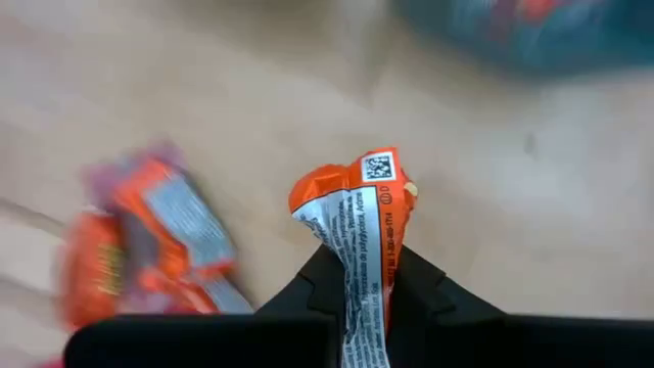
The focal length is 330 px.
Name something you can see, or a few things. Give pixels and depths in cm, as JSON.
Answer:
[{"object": "orange wrapped candy", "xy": [360, 221], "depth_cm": 7.9}]

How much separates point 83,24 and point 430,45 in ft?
0.687

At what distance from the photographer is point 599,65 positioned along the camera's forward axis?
17.9 centimetres

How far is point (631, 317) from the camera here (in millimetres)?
190

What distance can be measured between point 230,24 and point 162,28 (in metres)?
0.042

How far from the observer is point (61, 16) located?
0.662 ft

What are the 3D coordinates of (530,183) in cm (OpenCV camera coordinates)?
(11.6, -0.2, 18.8)

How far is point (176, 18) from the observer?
0.196 m

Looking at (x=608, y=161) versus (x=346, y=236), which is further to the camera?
(x=608, y=161)

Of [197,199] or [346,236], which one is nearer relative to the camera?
[346,236]

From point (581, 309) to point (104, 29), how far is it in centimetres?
33.0

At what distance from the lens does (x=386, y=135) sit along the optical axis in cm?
19.2

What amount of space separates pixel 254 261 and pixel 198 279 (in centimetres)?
3.5

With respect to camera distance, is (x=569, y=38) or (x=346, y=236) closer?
(x=346, y=236)

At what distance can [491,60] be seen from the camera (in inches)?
7.23

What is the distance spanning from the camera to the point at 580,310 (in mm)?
192

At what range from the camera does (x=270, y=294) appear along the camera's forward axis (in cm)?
20.6

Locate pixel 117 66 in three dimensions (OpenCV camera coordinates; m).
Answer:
(-0.130, -0.073, 0.202)
